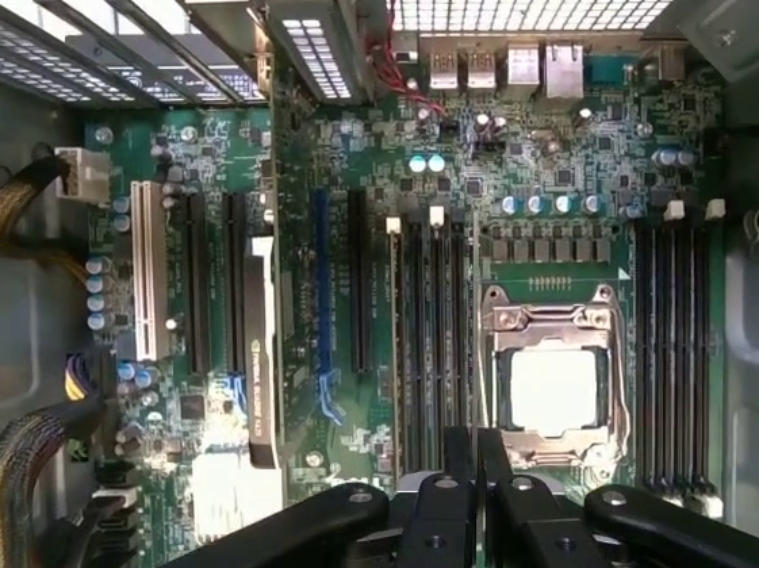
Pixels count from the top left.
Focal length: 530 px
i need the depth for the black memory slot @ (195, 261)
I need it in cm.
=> 25.6 centimeters
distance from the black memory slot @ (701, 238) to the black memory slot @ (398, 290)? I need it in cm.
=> 15.5 centimeters
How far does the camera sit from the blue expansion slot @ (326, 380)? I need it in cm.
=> 25.7 centimeters
